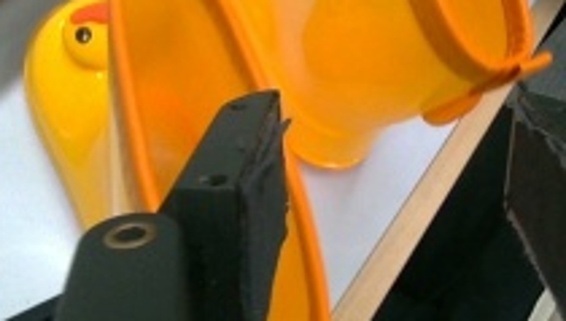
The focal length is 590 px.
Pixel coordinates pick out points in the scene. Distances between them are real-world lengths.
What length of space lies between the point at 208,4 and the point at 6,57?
0.194 metres

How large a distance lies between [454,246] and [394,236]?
11.6 centimetres

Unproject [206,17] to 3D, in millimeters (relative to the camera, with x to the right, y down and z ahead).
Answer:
(-25, -48, 201)

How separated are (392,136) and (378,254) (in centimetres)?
8.0

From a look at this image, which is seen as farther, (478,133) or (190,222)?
(478,133)

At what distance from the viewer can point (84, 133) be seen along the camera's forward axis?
0.311 metres

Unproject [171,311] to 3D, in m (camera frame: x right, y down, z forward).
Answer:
(-0.011, 0.016, 0.064)

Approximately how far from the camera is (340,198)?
1.218ft

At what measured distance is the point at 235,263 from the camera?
0.082m

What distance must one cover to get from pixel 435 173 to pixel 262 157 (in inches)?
13.18

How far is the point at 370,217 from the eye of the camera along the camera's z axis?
37.3 cm

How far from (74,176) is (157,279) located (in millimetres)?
264

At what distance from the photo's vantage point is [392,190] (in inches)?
14.99

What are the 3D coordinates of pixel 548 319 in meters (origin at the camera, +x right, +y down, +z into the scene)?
(0.201, 0.121, 0.423)

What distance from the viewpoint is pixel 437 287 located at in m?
0.460

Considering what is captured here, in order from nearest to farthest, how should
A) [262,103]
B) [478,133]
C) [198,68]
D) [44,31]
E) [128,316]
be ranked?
1. [128,316]
2. [262,103]
3. [198,68]
4. [44,31]
5. [478,133]

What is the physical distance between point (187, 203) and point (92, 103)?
0.802 ft

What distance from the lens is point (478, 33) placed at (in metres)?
0.233

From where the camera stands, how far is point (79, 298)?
6.7 centimetres

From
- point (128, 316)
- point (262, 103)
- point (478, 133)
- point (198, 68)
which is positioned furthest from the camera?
point (478, 133)

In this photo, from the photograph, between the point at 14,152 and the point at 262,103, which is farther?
the point at 14,152

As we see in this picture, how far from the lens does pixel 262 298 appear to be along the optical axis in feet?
0.297
